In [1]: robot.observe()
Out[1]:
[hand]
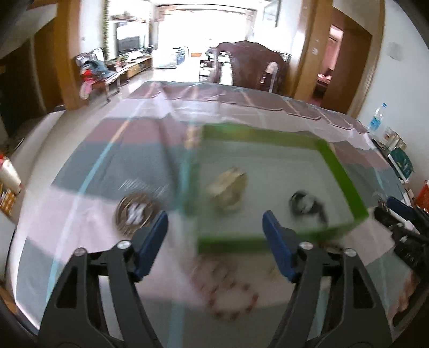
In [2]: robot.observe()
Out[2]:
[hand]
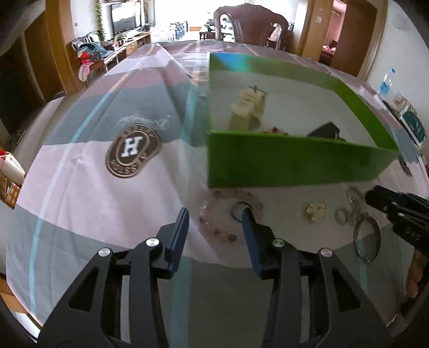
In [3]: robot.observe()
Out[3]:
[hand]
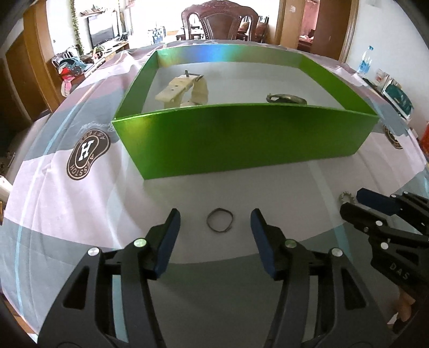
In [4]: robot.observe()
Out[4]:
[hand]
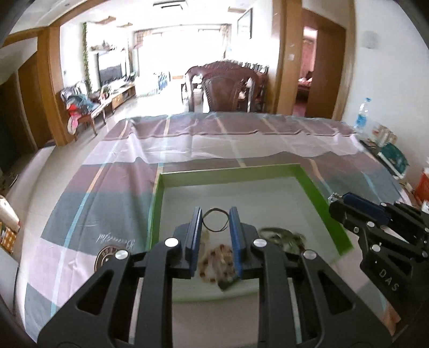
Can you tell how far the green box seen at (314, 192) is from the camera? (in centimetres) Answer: 26.3
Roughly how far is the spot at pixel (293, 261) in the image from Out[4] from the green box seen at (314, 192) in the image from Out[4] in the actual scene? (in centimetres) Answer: 24.4
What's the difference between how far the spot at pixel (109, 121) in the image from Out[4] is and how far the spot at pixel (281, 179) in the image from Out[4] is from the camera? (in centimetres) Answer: 236.7
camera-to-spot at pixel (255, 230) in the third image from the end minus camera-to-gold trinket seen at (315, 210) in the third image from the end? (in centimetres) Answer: -5.4
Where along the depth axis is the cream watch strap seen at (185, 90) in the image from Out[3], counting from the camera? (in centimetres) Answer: 14.7
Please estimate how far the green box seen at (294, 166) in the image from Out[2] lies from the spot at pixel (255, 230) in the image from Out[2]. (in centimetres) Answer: 7.4
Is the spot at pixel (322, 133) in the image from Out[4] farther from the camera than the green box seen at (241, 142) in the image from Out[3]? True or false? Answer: true
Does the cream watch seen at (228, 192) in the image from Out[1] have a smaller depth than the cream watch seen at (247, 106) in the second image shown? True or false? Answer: false
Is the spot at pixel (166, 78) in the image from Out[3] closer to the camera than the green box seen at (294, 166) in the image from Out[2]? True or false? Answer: false
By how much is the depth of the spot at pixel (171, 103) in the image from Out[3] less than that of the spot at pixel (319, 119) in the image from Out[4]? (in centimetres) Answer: 60.2
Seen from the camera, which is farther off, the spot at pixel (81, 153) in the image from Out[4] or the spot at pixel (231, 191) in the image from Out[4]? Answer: spot at pixel (81, 153) in the image from Out[4]
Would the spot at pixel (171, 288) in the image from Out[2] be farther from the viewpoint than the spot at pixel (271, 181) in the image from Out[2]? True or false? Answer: false
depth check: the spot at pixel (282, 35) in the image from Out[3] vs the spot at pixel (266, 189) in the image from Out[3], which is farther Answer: spot at pixel (282, 35) in the image from Out[3]
